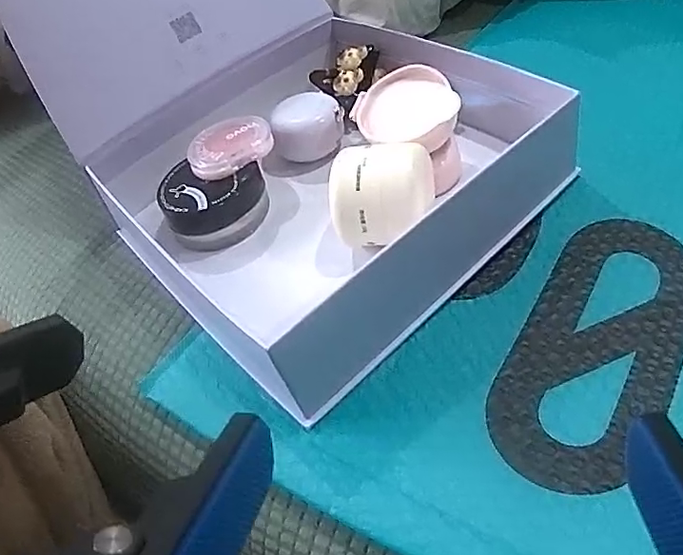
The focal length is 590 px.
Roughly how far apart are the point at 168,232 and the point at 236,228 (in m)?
0.060

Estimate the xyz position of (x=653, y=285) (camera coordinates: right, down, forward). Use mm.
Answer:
(164, 5, 279)

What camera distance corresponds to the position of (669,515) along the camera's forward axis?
0.275 ft

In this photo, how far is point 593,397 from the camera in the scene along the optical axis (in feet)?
0.807

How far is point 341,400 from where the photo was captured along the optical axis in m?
0.268

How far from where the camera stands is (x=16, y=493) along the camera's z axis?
0.258 m

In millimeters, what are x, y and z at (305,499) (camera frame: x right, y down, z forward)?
(-18, 95, 240)

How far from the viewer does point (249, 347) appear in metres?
0.247

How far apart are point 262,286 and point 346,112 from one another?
0.147m

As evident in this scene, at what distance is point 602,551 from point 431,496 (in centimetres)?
7.5

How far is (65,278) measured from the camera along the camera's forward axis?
370mm

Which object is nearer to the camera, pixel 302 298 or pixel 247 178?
pixel 302 298

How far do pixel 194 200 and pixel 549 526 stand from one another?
0.835 ft

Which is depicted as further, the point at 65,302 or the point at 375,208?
the point at 65,302

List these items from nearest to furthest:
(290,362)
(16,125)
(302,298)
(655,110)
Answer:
(290,362) < (302,298) < (655,110) < (16,125)

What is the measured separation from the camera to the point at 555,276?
294 millimetres

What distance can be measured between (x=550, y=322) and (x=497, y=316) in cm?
2.7

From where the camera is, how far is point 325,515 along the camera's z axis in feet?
0.776

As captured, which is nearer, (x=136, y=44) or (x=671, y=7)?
(x=136, y=44)

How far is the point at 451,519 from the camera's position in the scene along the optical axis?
22.3 centimetres

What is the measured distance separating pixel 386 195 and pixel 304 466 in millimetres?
132

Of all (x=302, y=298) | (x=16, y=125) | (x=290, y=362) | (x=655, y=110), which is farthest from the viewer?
(x=16, y=125)

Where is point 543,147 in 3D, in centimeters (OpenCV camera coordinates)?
(10.6, -6.9, 29.2)
